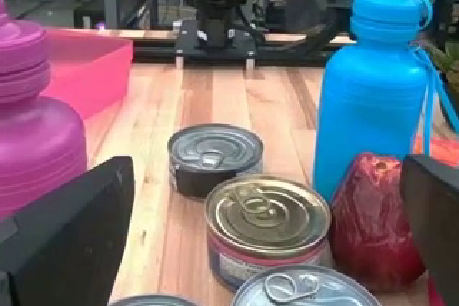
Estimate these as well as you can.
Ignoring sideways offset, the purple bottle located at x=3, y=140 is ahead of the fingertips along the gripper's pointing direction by 8.5 centimetres.
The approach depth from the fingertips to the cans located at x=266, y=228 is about 15.8 centimetres.
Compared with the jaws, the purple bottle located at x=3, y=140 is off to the left.
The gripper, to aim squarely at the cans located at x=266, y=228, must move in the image down.
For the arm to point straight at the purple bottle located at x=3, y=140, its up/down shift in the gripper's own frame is 3.1 centimetres down.
